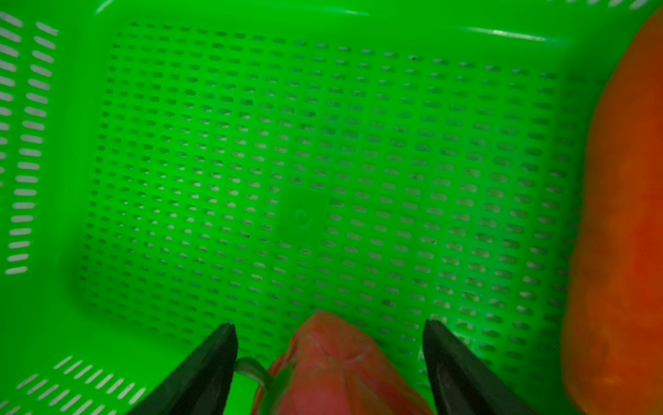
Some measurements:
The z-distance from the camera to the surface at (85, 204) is 14.9 cm.
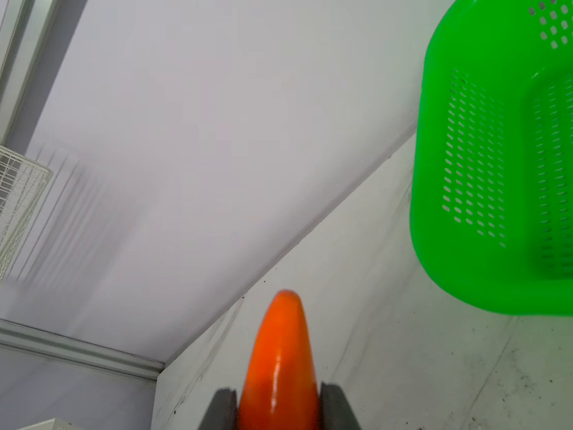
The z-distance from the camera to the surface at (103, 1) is 31.3 cm.
